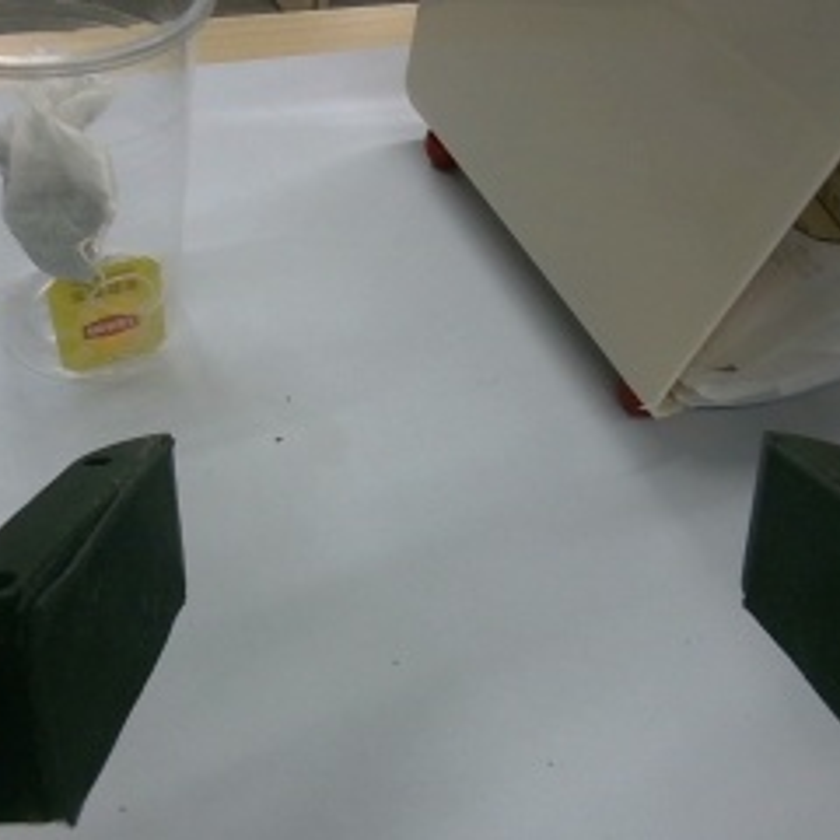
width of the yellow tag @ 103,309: 1 inch
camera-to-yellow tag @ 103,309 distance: 7 inches
